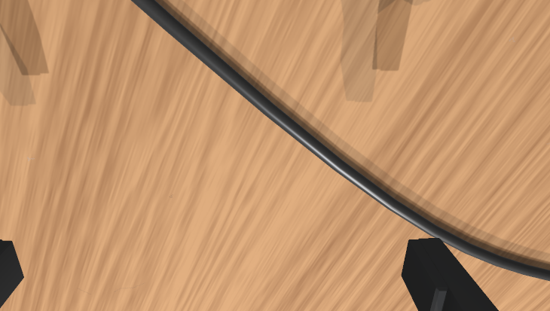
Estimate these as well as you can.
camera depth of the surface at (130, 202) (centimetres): 12.6
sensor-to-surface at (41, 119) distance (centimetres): 11.1
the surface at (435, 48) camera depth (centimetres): 10.9
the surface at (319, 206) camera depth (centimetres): 13.1
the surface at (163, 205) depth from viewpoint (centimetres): 12.7
